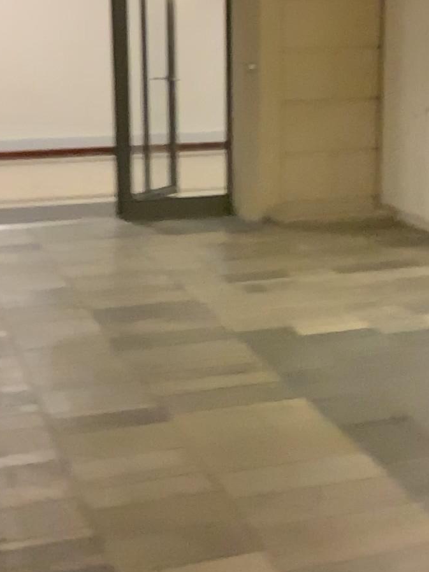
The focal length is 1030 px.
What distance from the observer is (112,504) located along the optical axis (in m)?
3.39

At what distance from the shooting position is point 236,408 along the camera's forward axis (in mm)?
4145

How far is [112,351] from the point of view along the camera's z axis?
4.79 metres

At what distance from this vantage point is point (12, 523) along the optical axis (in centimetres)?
327

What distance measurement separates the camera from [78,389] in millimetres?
4348
